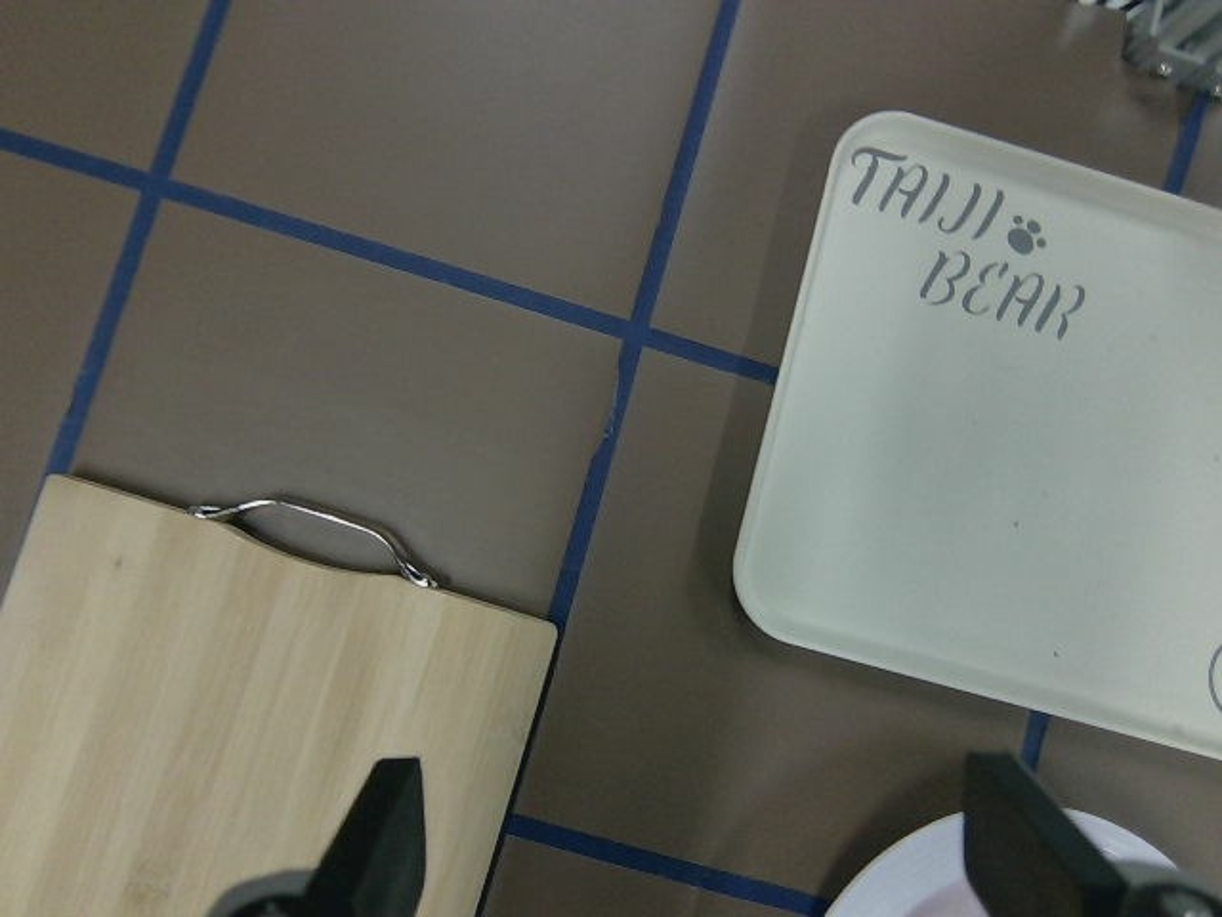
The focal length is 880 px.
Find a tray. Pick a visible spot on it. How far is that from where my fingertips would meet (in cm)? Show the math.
Where the fingertips would meet: at (684, 778), depth ≈ 16.0 cm
Tray: at (986, 501), depth ≈ 43.7 cm
Ahead = object depth - fingertip depth = 43.7 - 16.0 = 27.7 cm
Right of the fingertips ≈ 16.9 cm
Down from the fingertips ≈ -3.6 cm
Straight-line distance = √(ahead² + right² + down²) = √(27.7² + 16.9² + (-3.6)²) = 32.6 cm
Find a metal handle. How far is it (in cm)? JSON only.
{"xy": [218, 514], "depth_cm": 41.6}
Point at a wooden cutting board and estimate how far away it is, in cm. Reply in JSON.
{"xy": [205, 686], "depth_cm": 40.3}
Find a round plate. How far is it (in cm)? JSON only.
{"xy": [919, 879], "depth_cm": 39.7}
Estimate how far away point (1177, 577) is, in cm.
43.9
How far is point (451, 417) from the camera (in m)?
0.429
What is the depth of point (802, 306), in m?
0.443
